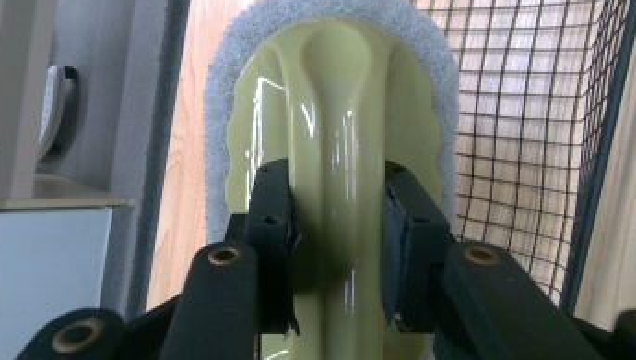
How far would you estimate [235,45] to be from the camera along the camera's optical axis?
0.359 feet

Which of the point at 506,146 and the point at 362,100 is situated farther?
the point at 506,146

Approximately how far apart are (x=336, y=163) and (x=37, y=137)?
1.30 metres

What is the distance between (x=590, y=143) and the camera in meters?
0.22

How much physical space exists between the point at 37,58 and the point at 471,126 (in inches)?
49.22

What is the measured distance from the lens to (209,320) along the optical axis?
0.184 ft

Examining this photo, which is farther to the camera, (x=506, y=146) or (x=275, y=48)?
(x=506, y=146)

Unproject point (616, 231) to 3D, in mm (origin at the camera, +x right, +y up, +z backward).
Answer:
(156, -27, -220)

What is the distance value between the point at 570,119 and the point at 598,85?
0.02 meters

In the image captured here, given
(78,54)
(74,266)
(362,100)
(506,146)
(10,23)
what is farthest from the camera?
(78,54)

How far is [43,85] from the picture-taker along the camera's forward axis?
1.09 metres

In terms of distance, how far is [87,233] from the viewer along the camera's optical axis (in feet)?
3.95

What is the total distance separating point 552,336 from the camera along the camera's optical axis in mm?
56

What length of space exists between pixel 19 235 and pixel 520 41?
1258mm

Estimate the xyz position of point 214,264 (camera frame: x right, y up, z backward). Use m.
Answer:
(-0.018, -0.015, -0.068)

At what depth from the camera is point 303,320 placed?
0.09 m

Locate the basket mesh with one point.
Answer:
[524, 87]

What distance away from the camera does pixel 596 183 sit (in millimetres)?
153
